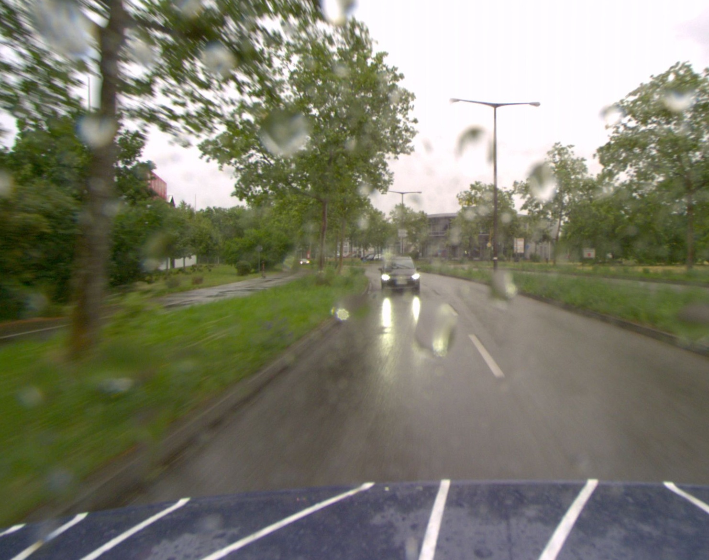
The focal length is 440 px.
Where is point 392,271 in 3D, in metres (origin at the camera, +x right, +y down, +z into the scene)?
(1.97, -0.37, 20.32)

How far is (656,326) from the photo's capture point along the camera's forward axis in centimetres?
687

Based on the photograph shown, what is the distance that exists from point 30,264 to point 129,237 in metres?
4.89

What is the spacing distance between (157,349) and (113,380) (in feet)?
8.74

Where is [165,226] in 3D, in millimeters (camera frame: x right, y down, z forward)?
(-7405, -2254, 20040)

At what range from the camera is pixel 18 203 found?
46.9 feet

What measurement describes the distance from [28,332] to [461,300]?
11.8m

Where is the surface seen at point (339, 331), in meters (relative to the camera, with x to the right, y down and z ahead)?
(-0.20, 1.21, 10.60)

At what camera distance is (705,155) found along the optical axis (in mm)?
19315

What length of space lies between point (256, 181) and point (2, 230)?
8.83 metres

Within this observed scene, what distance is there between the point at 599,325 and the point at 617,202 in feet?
63.7

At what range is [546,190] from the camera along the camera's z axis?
33.0 m

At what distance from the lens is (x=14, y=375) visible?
6700 millimetres

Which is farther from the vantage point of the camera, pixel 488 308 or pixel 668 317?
pixel 488 308

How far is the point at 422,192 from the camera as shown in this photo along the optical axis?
57388mm

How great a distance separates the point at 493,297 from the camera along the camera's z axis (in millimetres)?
16229

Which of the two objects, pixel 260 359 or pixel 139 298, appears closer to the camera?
pixel 139 298

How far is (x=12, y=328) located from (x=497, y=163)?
20.6 meters

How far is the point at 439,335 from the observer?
897 cm

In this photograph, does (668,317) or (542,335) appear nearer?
(668,317)

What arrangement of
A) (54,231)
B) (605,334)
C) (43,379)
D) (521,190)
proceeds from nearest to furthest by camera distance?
(43,379) < (605,334) < (54,231) < (521,190)

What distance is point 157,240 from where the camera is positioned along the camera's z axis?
1955 cm

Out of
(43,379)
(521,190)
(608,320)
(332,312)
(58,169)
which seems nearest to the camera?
(43,379)
